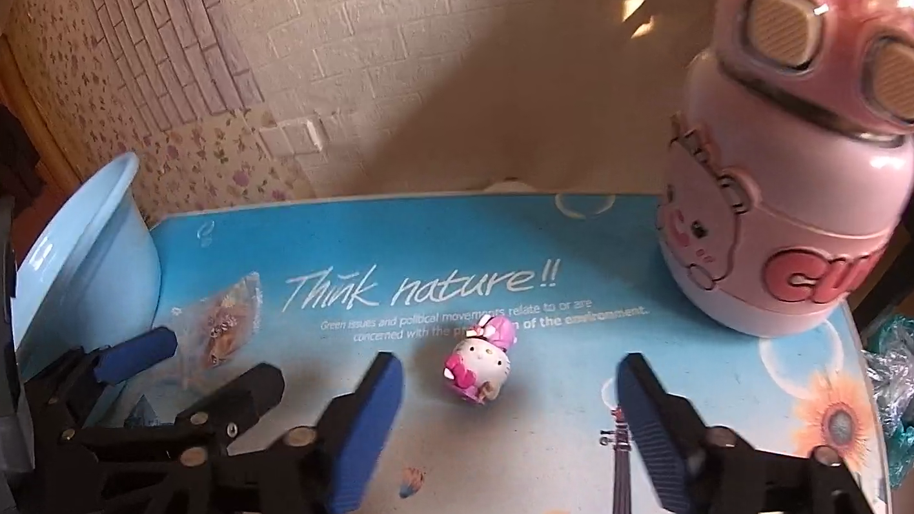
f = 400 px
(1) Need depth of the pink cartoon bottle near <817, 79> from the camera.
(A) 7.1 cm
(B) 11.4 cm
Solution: A
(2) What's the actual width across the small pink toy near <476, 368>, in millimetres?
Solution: 22 mm.
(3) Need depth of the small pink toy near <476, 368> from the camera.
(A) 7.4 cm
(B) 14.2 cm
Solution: B
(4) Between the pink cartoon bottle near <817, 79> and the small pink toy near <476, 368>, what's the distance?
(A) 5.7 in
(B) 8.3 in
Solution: A
